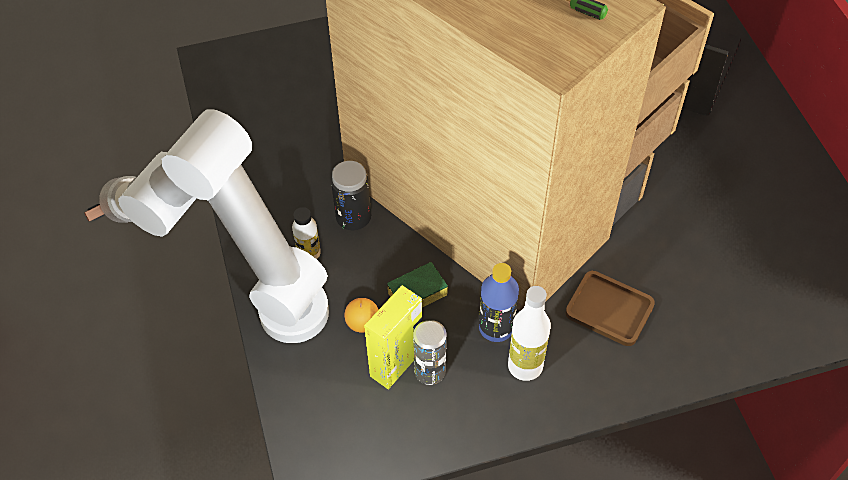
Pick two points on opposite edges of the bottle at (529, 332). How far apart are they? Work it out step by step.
Physical size ~ 5.8 cm
Edges: (512, 330), (548, 336)
Size in pixels = sqrt((548 - 512)**2 + (336 - 330)**2) = 36 px
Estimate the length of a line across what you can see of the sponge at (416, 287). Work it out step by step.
Physical size ~ 6.7 cm
Edges: (409, 272), (425, 305)
Size in pixels = sqrt((425 - 409)**2 + (305 - 272)**2) = 37 px
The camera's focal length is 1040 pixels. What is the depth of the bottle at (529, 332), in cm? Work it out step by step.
Distance from the camera = focal length * physical size / size in pixels = 1040 * 5.8 / 36 = 167.6 cm
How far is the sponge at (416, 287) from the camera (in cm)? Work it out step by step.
Distance from the camera = focal length * physical size / size in pixels = 1040 * 6.7 / 37 = 188.3 cm
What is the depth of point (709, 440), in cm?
269.3
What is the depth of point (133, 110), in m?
3.35
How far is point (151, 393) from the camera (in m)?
2.78
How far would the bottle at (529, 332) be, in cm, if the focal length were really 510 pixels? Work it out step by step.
Distance from the camera = focal length * physical size / size in pixels = 510 * 5.8 / 36 = 82.2 cm
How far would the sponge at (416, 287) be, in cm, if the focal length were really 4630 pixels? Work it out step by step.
Distance from the camera = focal length * physical size / size in pixels = 4630 * 6.7 / 37 = 838.4 cm
